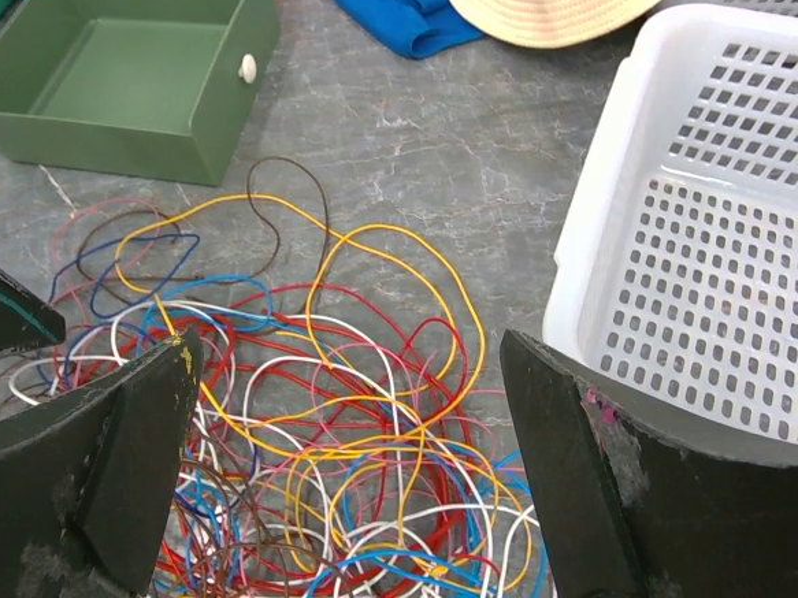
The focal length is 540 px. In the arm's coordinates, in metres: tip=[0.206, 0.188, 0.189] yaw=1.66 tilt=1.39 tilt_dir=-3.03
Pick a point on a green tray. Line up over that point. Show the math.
Green tray: pixel (118, 71)
Spot straight below the gripper: (385, 462)
Error right in the picture ≈ -0.227 m
Error up in the picture ≈ 0.338 m
Picture right, in the arm's axes = (cos(yaw), sin(yaw)) = (cos(1.66), sin(1.66)) = (-0.089, 0.996)
Picture up, in the arm's axes = (-sin(yaw), cos(yaw)) = (-0.996, -0.089)
Move = error right × picture right + error up × picture up = -0.227 × (-0.089, 0.996) + 0.338 × (-0.996, -0.089) = (-0.316, -0.256) m
Target = tip + move = (0.206, 0.188) + (-0.316, -0.256) = (-0.110, -0.068) m
Distance to move = √((-0.316)² + (-0.256)²) = 0.407 m
Already lined up (within 0.02 m)? 0.407 ≥ 0.02, so no
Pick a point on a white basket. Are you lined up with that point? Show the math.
White basket: pixel (675, 297)
Spot straight below the gripper: (385, 462)
Error right in the picture ≈ 0.185 m
Error up in the picture ≈ 0.095 m
Picture right, in the arm's axes = (cos(yaw), sin(yaw)) = (cos(1.66), sin(1.66)) = (-0.089, 0.996)
Picture up, in the arm's axes = (-sin(yaw), cos(yaw)) = (-0.996, -0.089)
Move = error right × picture right + error up × picture up = 0.185 × (-0.089, 0.996) + 0.095 × (-0.996, -0.089) = (-0.111, 0.176) m
Target = tip + move = (0.206, 0.188) + (-0.111, 0.176) = (0.095, 0.364) m
Distance to move = √((-0.111)² + 0.176²) = 0.208 m
Lined up (within 0.02 m)? 0.208 ≥ 0.02, so no
